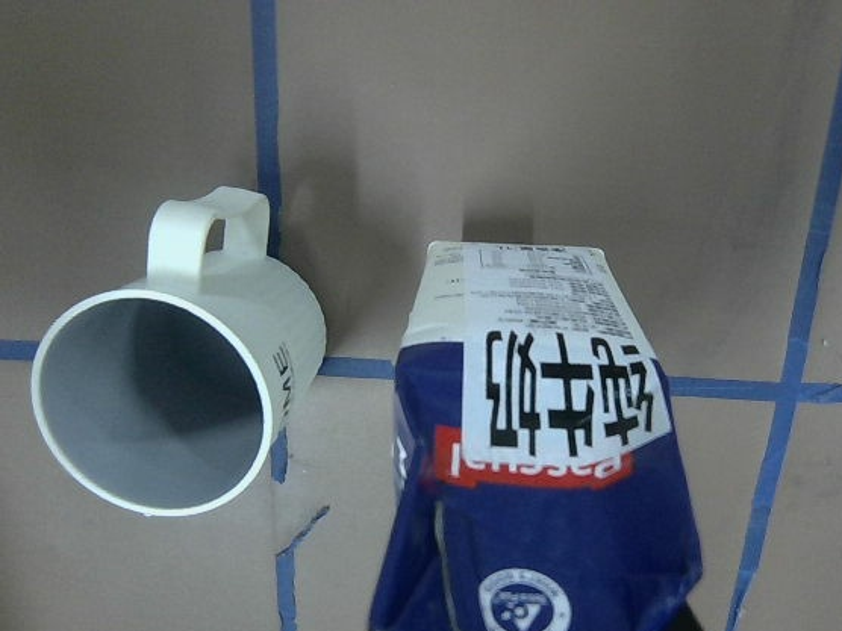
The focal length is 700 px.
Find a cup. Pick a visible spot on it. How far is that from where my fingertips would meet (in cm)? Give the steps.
Where the fingertips would meet: pixel (541, 621), depth ≈ 16.0 cm
Cup: pixel (170, 379), depth ≈ 30.5 cm
Ahead = object depth - fingertip depth = 30.5 - 16.0 = 14.5 cm
Right of the fingertips ≈ -15.2 cm
Down from the fingertips ≈ -5.1 cm
Distance = sqrt(ahead^2 + right^2 + down^2) = sqrt(14.5^2 + (-15.2)^2 + (-5.1)^2) = 21.6 cm
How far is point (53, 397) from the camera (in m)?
0.24
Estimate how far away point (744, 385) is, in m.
0.34
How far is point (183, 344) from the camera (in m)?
0.32
